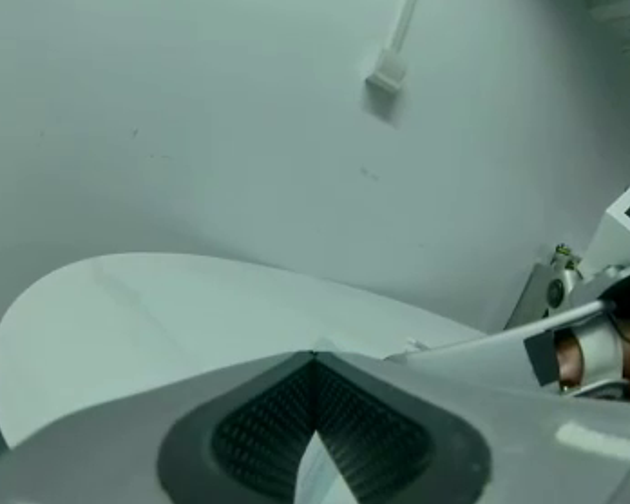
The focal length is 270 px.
Question: Depth of the point at (388, 138) from the viewer? Answer in a sentence.
Answer: It's 0.675 meters away.

Question: Work out how far the point at (520, 231) is from the camera's viewpoint. Tell me briefly.
Answer: Roughly 0.946 meters from the viewpoint.

Question: How much deeper does the point at (511, 87) sit in the image than the point at (321, 15)? Tell me briefly.
Answer: Around 0.209 meters deeper.

Question: Checking: how far is the point at (491, 60) from my camera right now? Tell me briefly.
Answer: Roughly 0.674 meters.

Question: Checking: how far is the point at (534, 49) from the point at (388, 138)? Tell me briefly.
Answer: Estimated: 0.786 meters.

Question: Quick sanity check: the point at (534, 49) more than 2 meters out from the camera? Write 1 for yes and 0 for no.
Answer: 0

